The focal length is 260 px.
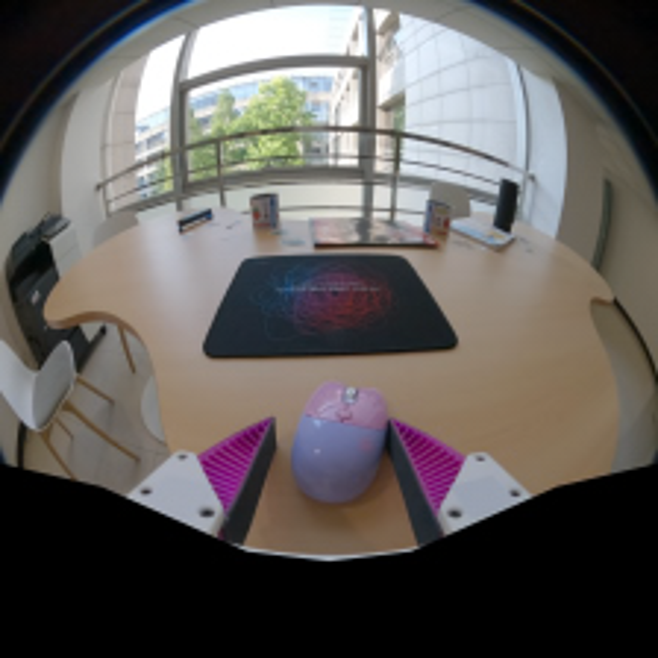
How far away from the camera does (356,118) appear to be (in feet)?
4.529

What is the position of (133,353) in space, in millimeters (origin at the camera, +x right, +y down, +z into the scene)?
(-1326, 175, 1354)

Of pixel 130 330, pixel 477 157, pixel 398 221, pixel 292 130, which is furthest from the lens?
pixel 477 157

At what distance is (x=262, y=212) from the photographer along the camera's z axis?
1.859 ft

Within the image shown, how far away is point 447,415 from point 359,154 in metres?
1.912

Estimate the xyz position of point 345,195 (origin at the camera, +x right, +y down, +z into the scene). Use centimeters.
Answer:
(11.8, -100.3, 176.1)

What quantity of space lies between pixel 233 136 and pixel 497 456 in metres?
2.105

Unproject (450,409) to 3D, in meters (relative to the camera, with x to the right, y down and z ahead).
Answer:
(0.112, 0.076, 0.211)

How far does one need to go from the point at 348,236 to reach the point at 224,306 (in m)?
0.321

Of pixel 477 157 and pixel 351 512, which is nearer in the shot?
pixel 351 512

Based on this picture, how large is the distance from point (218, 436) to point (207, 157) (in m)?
2.094

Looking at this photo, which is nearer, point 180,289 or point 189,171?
point 180,289

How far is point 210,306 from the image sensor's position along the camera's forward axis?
33.2 cm

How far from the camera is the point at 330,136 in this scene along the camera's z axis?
4.824ft

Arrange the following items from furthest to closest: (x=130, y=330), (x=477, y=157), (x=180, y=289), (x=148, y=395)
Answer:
(x=477, y=157) → (x=148, y=395) → (x=180, y=289) → (x=130, y=330)

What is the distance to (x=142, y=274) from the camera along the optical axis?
430 mm

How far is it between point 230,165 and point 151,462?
6.487ft

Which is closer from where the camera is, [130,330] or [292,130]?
[130,330]

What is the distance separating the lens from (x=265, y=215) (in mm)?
573

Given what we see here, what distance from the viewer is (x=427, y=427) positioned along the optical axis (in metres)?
0.198

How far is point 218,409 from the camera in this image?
0.209m

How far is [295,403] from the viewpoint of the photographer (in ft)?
0.718

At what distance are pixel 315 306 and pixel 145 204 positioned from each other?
2337mm
